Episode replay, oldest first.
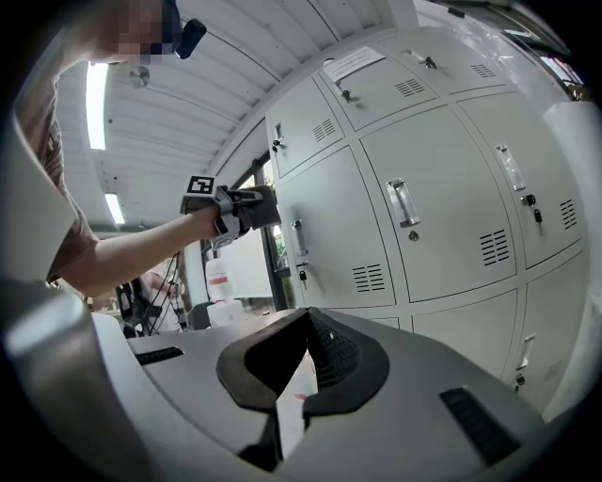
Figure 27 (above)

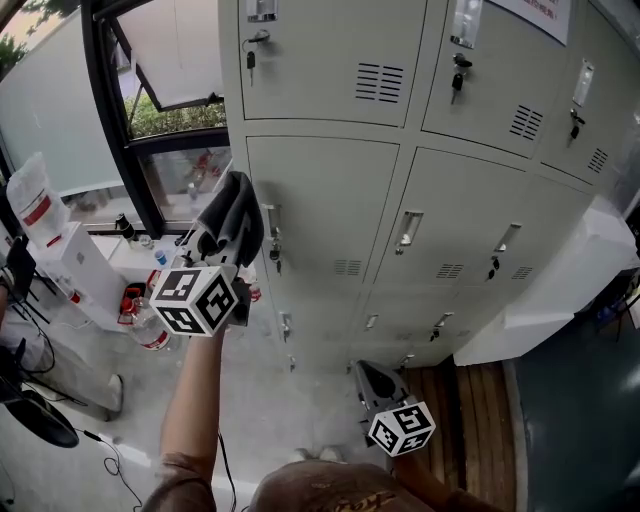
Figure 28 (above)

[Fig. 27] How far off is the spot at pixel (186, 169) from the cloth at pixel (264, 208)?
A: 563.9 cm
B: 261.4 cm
B
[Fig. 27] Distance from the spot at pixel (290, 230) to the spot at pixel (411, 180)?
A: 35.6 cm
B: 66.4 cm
A
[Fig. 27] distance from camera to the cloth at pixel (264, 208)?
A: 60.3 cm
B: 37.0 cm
B
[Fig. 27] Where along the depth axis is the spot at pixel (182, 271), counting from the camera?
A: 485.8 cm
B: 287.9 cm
B
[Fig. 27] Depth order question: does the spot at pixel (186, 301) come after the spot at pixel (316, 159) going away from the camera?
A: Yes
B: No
A
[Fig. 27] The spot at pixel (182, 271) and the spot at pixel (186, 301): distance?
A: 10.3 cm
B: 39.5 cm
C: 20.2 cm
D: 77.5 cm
D
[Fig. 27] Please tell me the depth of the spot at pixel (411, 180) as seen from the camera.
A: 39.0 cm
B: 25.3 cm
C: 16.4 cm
B
